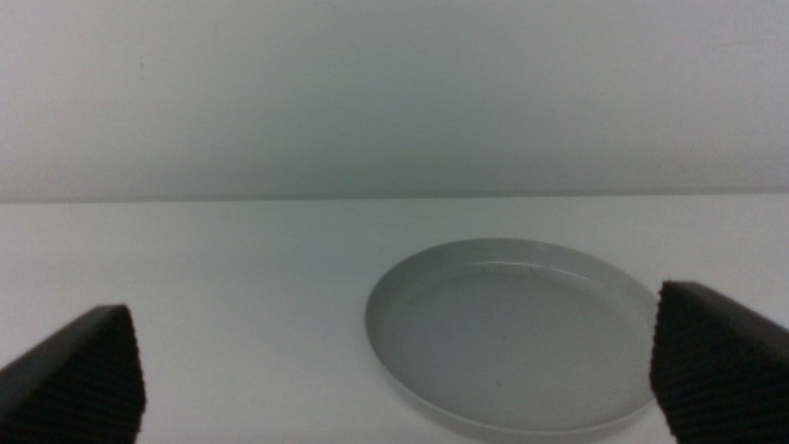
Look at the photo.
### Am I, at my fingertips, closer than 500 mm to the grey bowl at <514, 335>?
yes

